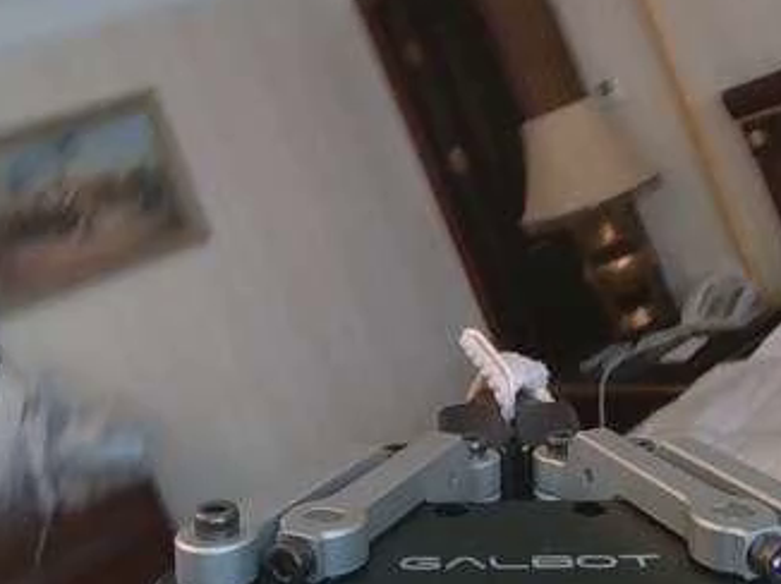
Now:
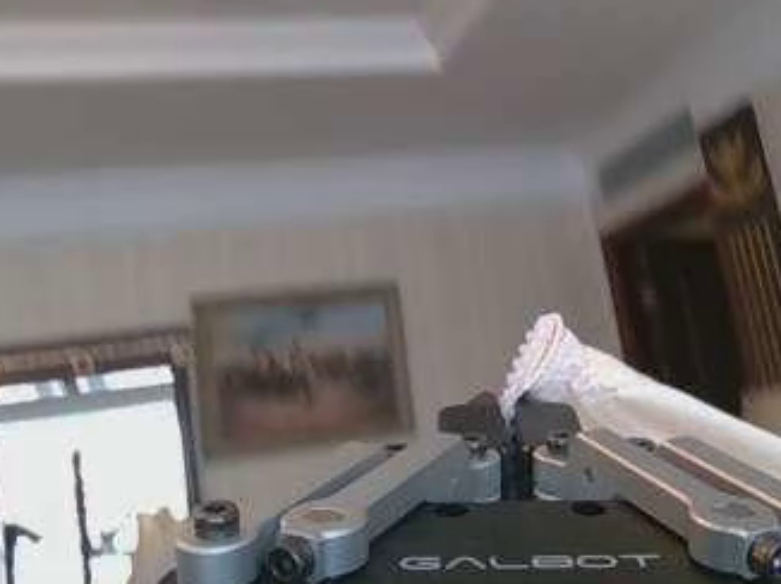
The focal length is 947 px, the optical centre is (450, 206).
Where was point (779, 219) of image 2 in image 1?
out of view
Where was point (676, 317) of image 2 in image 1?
[444, 67]
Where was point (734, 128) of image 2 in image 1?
out of view
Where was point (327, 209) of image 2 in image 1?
[54, 26]
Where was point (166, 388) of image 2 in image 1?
out of view
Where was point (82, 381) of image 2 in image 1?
out of view
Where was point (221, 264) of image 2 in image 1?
out of view
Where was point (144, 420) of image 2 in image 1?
out of view
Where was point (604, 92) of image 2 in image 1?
out of view
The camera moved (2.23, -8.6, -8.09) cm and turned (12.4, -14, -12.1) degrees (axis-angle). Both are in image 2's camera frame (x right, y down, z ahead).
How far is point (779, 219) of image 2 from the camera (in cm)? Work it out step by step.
Match in image 1: out of view, so can't triangulate
Estimated depth ≈ 303.6 cm
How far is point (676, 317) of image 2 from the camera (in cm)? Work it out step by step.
Match in image 1: (444, 67)
Lens distortion: small
Without the rotation = (444, 67) rotated by (-12.4, 14, 12.1) degrees = (686, 298)
Parallax in y = 298 - 317 = -19 px
Pixels from centre = 298 - 206 = 92 px
Depth = (focal length × move down - pixels from centre × move ahead) / parallax = (947 × (-8.6) - 92 × (-8.09)) / (-19) = (-8144.2 - (-744.28)) / (-19) = -7399.92 / (-19) = 389.5 cm
